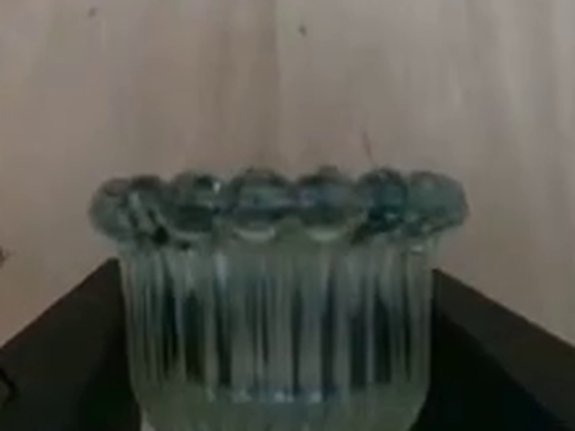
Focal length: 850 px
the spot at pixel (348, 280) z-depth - 85 millimeters
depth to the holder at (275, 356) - 84 millimeters
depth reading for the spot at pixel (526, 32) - 110 millimeters
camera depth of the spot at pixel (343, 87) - 109 millimeters
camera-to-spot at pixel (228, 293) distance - 84 millimeters
